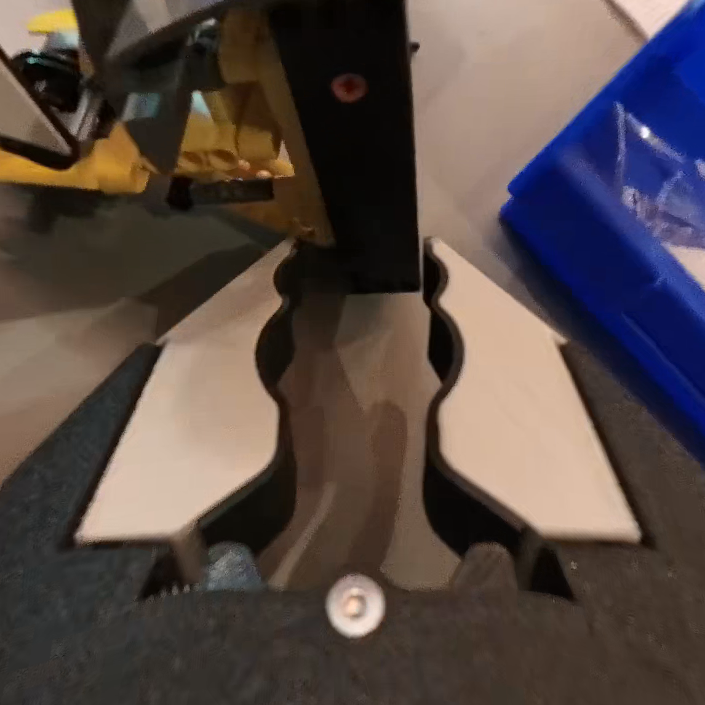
Between the point at 591,161 and the point at 150,390, what's closest to the camera?
A: the point at 150,390
B: the point at 591,161
A
What's the camera depth reading for the point at 309,45?
A: 75 millimetres
B: 161 millimetres
A
Checking: how far is the point at 214,454 from the point at 56,494?
21 millimetres
quick check: the point at 218,317 or the point at 214,454 closer to cam?
A: the point at 218,317
B: the point at 214,454
B
